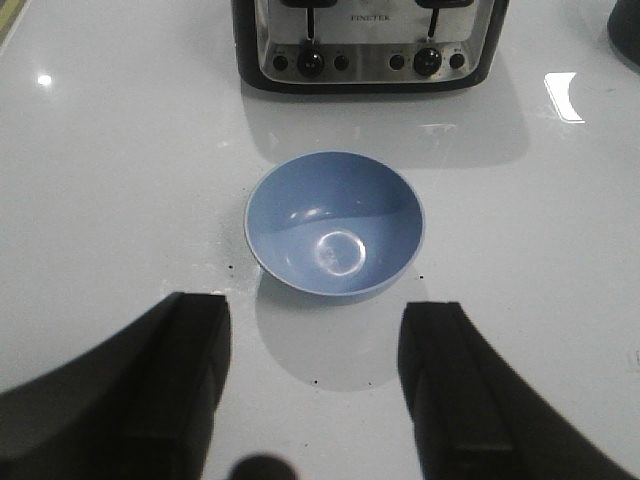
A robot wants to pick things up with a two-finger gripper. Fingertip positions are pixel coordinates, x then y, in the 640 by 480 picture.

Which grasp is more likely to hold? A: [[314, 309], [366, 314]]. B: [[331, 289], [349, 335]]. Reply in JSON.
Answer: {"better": "B", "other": "too_narrow"}

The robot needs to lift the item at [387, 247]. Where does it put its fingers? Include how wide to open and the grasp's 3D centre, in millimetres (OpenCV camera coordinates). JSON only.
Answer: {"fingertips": [[223, 251], [284, 243]], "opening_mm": 48, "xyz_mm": [-52, 23, 381]}

